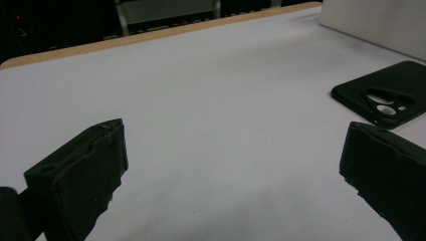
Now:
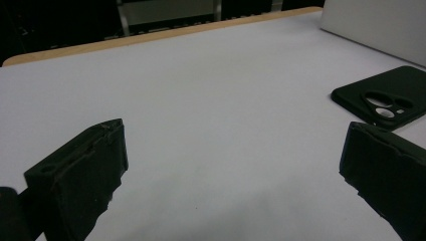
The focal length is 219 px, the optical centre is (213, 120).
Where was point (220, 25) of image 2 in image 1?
[219, 23]
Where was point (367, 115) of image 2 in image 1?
[368, 113]
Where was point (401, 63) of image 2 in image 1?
[403, 58]
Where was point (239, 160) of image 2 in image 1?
[239, 160]
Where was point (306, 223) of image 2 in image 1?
[307, 224]
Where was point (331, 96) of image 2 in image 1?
[331, 94]
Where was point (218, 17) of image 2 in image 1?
[217, 14]
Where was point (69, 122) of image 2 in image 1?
[68, 124]
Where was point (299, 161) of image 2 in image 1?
[300, 160]
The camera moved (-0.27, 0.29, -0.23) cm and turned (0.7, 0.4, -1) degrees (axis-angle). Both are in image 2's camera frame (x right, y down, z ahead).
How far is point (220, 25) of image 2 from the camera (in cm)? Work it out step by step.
In image 1: (219, 23)
Lens distortion: small
With the camera's turn undone = (219, 23) rotated by (-0.7, -0.4, 1) degrees = (219, 26)
Parallax in x = 219 - 220 = -1 px, too small to triangulate
Depth by eye ~ 52.3 cm
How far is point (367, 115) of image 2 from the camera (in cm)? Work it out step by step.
In image 1: (368, 113)
Lens distortion: small
With the camera's turn undone = (368, 113) rotated by (-0.7, -0.4, 1) degrees = (366, 118)
Parallax in y = 118 - 115 = 3 px, too small to triangulate
Depth by eye ~ 23.6 cm
